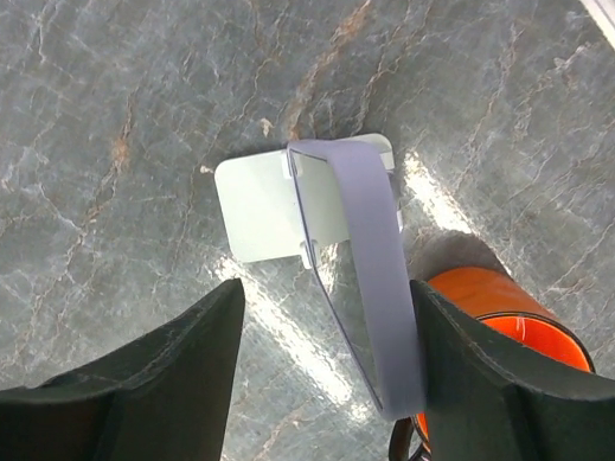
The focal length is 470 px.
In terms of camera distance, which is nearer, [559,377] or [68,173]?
[559,377]

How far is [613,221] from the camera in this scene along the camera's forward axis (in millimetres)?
274

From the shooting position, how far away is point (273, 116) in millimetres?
285

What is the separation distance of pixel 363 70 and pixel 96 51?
6.47 inches

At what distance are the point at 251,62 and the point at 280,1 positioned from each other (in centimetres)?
3.8

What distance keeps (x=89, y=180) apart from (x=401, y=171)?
20.1cm

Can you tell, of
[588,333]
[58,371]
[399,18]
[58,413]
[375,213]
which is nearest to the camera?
[58,413]

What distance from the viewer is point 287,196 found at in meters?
0.287

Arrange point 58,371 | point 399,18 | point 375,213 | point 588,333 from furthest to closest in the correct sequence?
point 58,371
point 588,333
point 399,18
point 375,213

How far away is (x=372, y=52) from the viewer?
27.0 centimetres

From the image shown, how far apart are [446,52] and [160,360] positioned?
245mm

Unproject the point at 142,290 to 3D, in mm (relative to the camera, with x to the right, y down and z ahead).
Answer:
(-112, 41, 321)

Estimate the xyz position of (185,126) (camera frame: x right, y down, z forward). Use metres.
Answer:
(-0.076, -0.065, 0.292)

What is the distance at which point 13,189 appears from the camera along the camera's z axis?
1.034 feet

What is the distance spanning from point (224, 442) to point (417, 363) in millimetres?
274

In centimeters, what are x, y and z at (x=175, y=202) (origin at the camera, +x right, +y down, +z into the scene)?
(-8.5, -1.9, 30.4)

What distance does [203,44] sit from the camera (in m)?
0.280

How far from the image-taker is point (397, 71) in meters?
0.271

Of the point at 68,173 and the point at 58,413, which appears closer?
the point at 58,413

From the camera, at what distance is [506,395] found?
63 mm

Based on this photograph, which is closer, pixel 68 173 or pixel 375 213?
pixel 375 213

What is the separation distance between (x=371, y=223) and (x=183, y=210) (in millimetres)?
219

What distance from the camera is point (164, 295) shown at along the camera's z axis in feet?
1.050
